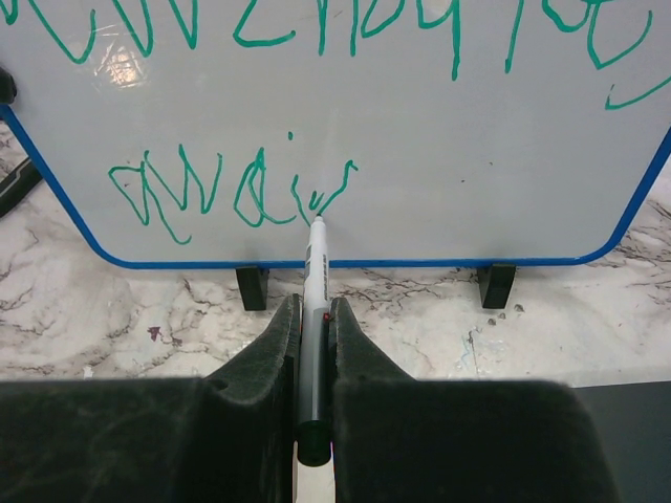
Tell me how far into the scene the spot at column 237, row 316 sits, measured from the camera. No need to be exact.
About 10 in.
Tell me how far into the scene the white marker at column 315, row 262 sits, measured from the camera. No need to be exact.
About 7 in.
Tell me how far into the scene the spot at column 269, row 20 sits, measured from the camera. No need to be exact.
About 6 in.
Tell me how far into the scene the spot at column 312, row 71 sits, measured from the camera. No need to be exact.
About 6 in.
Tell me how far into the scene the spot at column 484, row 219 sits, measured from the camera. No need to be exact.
About 8 in.
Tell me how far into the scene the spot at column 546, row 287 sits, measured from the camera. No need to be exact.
About 10 in.
